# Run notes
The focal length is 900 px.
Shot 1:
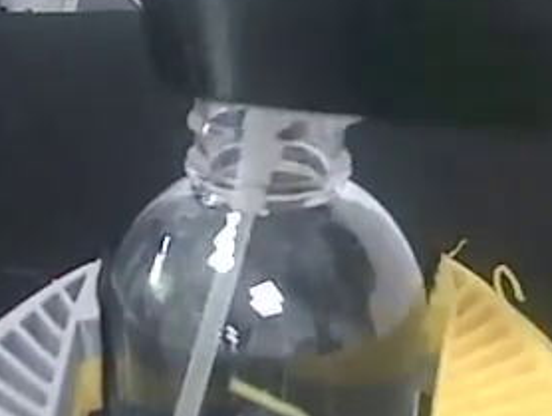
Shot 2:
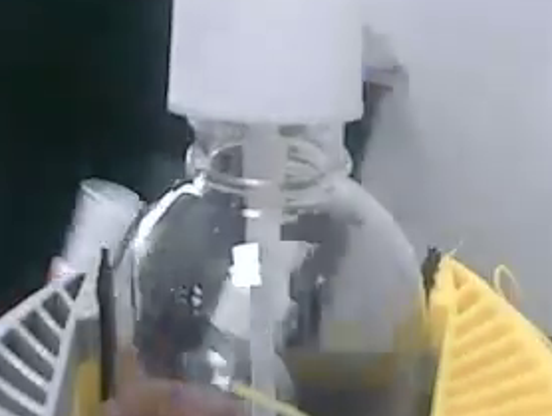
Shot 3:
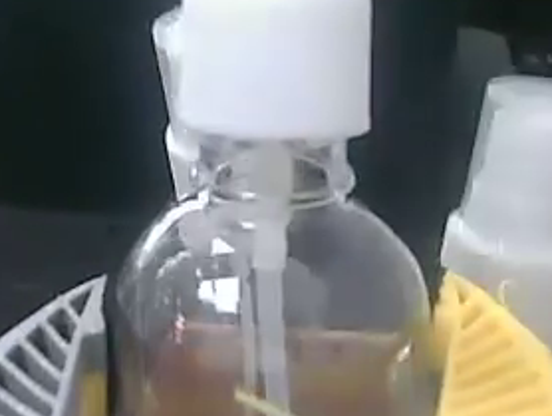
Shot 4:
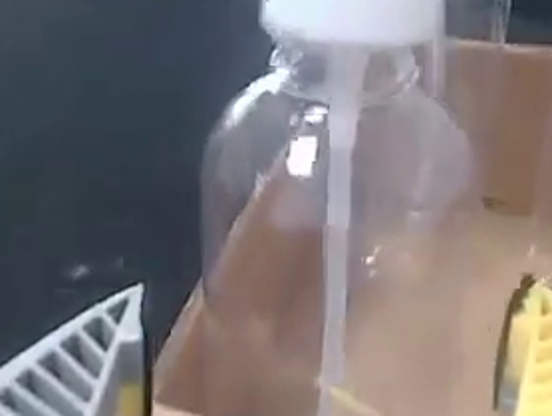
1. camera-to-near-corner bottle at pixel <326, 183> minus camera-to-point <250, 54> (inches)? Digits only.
-9.0
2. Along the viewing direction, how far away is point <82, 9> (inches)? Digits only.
15.4
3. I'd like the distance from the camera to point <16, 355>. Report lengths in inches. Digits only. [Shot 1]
4.4
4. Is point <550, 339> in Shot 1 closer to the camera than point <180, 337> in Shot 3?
no
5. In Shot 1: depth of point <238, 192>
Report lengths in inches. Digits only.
4.6
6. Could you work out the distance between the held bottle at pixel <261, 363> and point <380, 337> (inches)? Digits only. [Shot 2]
0.6
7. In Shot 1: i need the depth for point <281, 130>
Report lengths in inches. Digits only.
4.4
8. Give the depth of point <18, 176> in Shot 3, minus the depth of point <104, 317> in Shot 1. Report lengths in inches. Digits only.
21.1
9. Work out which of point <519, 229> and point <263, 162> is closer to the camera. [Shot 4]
point <263, 162>
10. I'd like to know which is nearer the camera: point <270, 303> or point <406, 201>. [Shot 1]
point <270, 303>
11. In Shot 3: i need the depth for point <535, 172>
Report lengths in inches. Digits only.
5.3
